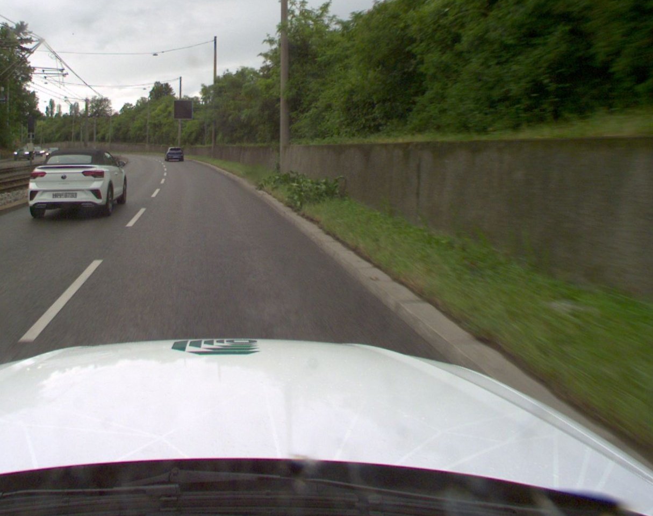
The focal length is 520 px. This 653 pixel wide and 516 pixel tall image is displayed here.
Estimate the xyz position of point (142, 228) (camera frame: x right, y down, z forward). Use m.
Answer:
(-3.41, -0.46, 9.35)

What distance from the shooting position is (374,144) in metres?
10.5

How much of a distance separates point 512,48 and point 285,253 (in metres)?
4.57

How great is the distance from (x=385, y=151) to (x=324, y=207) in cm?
153

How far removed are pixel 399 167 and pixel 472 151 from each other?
229 cm

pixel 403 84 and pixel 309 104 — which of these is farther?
pixel 309 104

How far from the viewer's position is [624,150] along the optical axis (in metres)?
4.95

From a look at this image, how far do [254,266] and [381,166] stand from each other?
4.17 m

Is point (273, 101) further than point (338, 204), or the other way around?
point (273, 101)

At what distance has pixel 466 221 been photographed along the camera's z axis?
7189 mm

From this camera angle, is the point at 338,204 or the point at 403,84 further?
the point at 403,84

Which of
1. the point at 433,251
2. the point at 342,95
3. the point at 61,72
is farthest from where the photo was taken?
the point at 61,72

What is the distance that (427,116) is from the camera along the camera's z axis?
33.3 feet

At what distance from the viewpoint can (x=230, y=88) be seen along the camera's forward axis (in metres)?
49.4

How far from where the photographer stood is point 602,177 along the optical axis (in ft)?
17.0

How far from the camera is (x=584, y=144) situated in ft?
17.6

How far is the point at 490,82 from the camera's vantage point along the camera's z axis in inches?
323

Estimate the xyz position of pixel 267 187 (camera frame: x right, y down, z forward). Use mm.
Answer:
(-1820, -2063, 15826)

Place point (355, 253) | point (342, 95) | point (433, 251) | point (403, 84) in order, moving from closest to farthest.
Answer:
point (433, 251), point (355, 253), point (403, 84), point (342, 95)

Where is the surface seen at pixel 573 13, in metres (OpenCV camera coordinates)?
(2.88, -2.89, 6.55)

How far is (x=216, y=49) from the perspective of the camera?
46532 millimetres

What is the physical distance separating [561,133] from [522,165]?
52cm

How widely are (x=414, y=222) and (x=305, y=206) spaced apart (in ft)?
10.6
